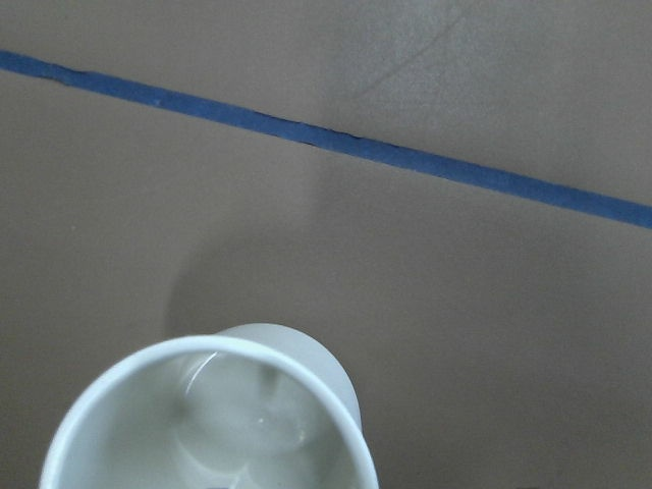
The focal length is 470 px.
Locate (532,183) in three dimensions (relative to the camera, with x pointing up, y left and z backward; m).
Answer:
(0.027, -0.095, -0.217)

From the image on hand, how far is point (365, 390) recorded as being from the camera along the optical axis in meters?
0.21

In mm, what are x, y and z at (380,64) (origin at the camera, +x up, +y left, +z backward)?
(85, -25, -226)

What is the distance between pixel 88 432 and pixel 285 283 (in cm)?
10.0

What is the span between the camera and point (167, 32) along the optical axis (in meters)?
0.23

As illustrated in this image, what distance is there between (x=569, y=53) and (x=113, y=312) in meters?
0.25

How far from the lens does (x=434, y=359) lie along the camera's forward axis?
215 millimetres

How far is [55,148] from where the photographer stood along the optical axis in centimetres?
23.0

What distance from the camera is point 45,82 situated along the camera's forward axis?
23.3 centimetres

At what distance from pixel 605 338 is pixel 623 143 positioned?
90mm

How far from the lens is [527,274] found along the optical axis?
0.21m

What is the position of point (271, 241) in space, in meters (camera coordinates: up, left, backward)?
(0.000, 0.026, -0.222)

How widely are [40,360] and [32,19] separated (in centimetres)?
16.9

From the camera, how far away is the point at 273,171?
22.4cm

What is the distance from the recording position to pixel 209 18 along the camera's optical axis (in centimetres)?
23.2

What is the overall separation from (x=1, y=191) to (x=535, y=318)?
0.26 m

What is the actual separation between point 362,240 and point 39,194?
0.520 ft

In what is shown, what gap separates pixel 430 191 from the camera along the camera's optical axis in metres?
0.22
